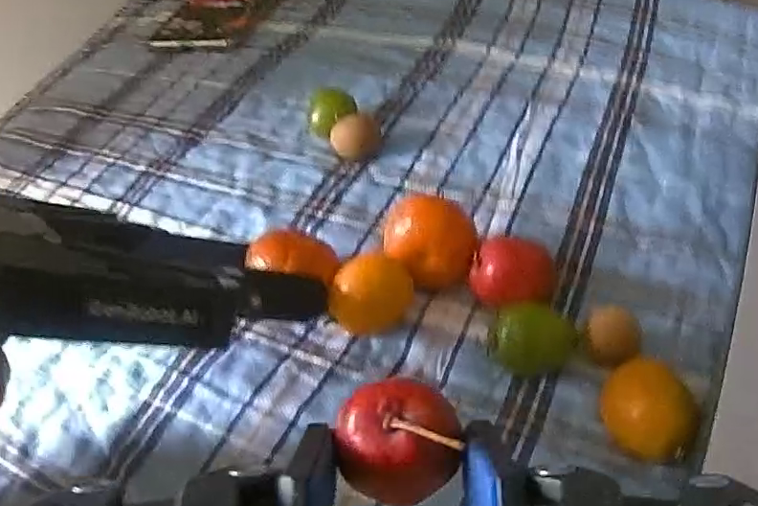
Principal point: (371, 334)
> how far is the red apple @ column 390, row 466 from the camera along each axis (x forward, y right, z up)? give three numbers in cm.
(12.1, -0.1, -3.5)
